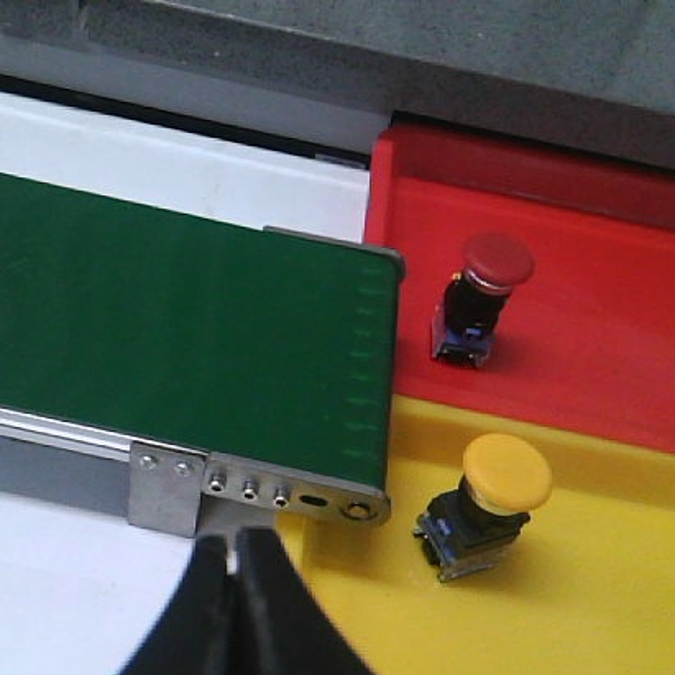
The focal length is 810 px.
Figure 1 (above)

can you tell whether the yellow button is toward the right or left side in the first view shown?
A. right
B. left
A
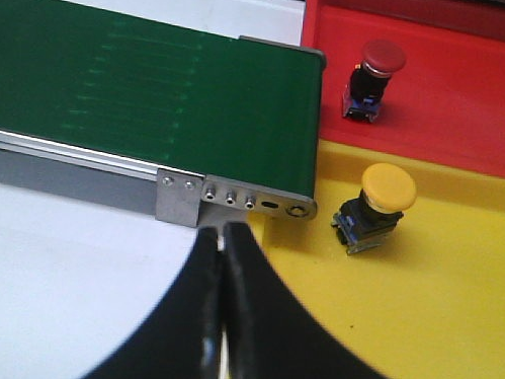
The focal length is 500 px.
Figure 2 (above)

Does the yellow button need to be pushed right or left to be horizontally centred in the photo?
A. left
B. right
A
